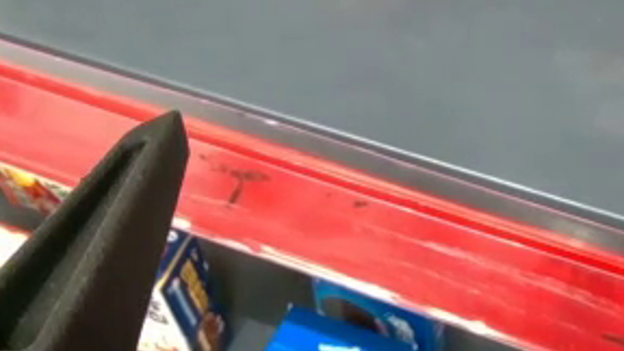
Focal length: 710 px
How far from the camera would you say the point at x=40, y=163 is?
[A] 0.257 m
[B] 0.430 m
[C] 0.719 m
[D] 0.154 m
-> A
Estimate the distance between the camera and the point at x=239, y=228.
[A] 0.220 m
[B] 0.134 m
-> A
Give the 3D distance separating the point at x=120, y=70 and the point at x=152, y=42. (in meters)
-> 0.014 m
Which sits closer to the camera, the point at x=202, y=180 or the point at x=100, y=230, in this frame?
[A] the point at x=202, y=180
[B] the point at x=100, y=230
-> B
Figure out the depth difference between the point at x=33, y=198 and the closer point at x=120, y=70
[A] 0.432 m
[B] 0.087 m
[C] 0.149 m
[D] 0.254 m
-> A
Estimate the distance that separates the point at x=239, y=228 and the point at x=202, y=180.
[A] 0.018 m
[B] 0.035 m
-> A
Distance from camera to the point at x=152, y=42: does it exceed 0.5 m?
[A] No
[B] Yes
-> A
